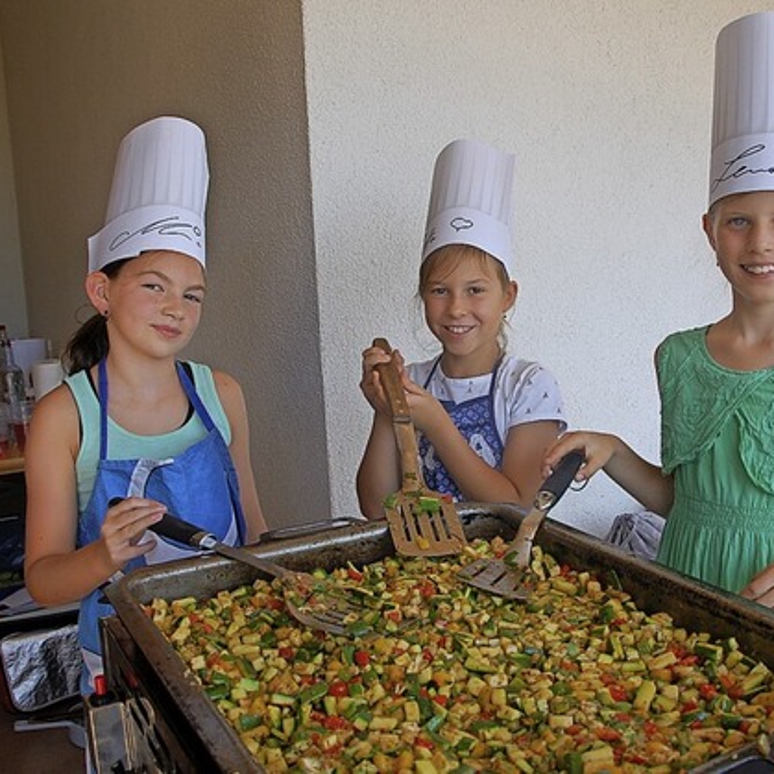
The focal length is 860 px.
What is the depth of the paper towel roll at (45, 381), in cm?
275.0
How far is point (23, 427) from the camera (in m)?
2.895
